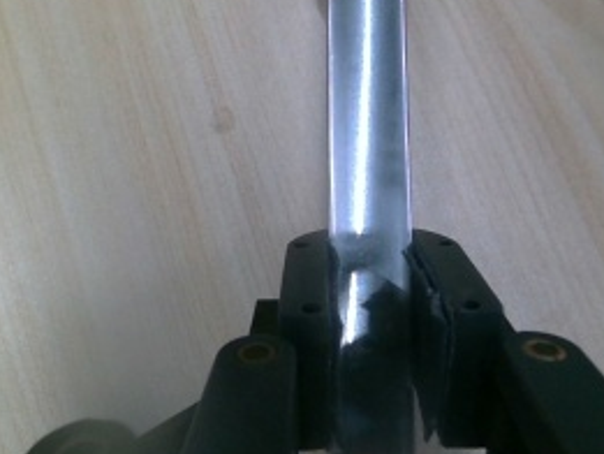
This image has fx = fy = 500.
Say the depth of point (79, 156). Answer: approximately 4.7 inches
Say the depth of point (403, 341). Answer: approximately 3.3 inches
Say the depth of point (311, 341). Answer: approximately 2.8 inches
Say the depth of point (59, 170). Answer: approximately 4.7 inches
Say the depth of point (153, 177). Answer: approximately 4.6 inches
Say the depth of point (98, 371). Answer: approximately 4.4 inches
